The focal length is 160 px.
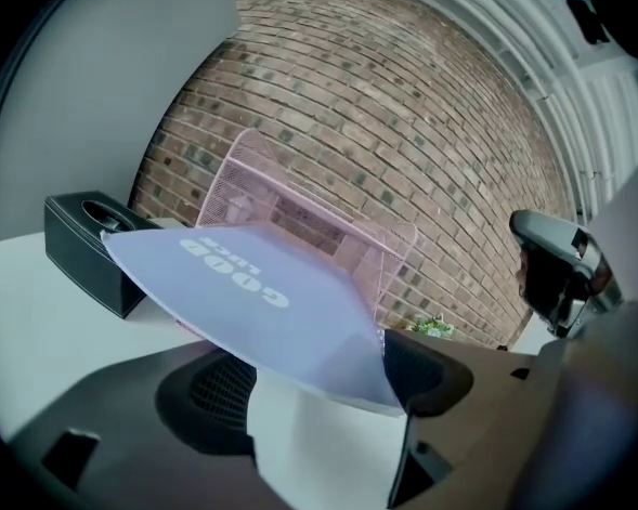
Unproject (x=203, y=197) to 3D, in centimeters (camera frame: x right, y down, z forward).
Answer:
(-37.4, -18.2, 45.1)

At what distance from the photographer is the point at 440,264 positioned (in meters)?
0.523

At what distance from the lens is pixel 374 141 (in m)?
0.425

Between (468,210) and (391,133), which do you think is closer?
(391,133)

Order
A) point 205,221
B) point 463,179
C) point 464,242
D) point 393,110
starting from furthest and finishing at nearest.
point 464,242, point 463,179, point 393,110, point 205,221

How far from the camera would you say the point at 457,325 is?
1.962 ft

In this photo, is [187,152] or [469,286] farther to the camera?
[469,286]

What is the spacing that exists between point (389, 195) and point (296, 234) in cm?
31.3

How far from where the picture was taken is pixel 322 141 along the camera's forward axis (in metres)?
0.425

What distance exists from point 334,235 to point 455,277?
0.533 meters

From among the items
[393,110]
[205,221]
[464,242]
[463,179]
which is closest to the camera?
[205,221]

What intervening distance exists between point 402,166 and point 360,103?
24.7 cm

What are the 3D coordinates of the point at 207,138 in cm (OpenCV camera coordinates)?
(-37.0, -37.9, 40.8)

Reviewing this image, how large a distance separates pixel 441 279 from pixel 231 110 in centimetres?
96.2

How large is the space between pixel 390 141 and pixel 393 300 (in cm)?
54.4

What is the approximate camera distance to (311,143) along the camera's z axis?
426mm

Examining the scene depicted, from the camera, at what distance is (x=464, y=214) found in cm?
48.2

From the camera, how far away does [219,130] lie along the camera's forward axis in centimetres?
40.4

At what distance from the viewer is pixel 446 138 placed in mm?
416

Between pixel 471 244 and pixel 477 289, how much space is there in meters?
0.238

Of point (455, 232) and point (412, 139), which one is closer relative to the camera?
point (412, 139)

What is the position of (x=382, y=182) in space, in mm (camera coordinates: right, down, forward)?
(197, -226, 458)

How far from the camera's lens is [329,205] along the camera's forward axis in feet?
1.533
